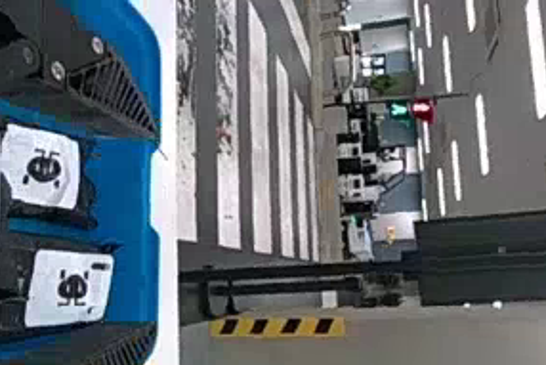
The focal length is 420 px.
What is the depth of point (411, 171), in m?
10.54
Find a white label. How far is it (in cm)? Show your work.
Pixel: (71, 281)
Edge pixels: (66, 323), (72, 252)
Apparent size = √((72 − 66)² + (323 − 252)²) = 71 px
True size ≈ 5.5 cm
Depth = focal length × true size / apparent size = 420 × 5.5 / 71 = 32.5 cm
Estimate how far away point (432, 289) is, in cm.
160.9
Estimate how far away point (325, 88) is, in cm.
783.7
